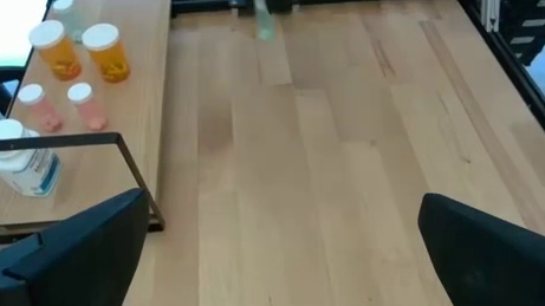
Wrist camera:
- i need the depth for the spot at pixel 160,174
Answer in metres.
- 0.479 meters
- The spot at pixel 375,4 — depth in metres?
- 0.689 meters
- Give the depth of the spot at pixel 224,269 relative to the camera. Answer in metres.
- 0.417 meters
- What is the distance between the camera and the spot at pixel 455,156 in metres?
- 0.509 meters
- Determine whether the spot at pixel 506,158 is positioned at a distance of less than 1.3 meters from the camera. Yes or no?
- Yes
- Estimate how far from the lens the spot at pixel 239,207 is. Answer in metres.
- 0.459 meters
